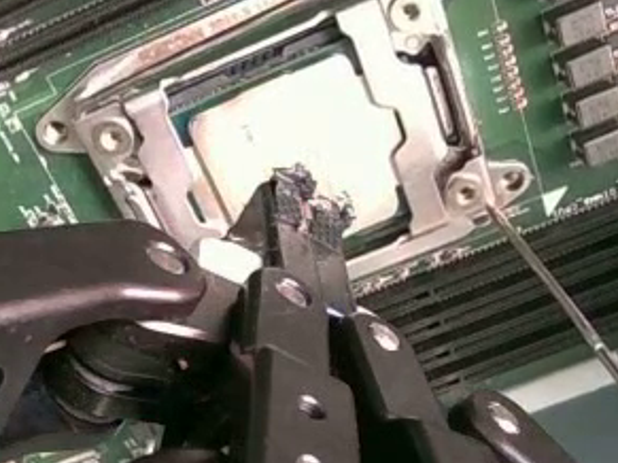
estimated depth of the cpu cover at (149, 156): 19 centimeters
point (612, 56) depth (from camera): 19 centimeters
closer one (point (224, 455), point (168, 196)): point (224, 455)
measured depth of point (234, 317): 12 centimeters
point (568, 336) camera distance: 24 centimeters
